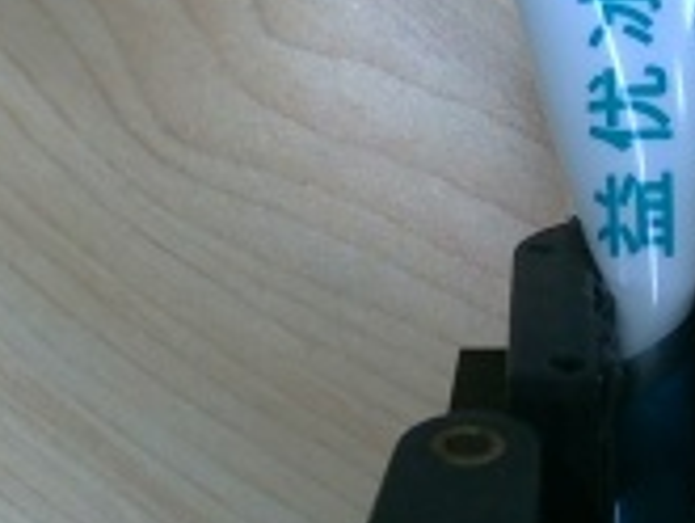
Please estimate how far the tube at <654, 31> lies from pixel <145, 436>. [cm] 11.7
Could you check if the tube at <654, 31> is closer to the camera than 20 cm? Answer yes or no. Yes.
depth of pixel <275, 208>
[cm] 16.5
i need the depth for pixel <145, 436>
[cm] 16.7
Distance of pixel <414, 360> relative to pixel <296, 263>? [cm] 2.6
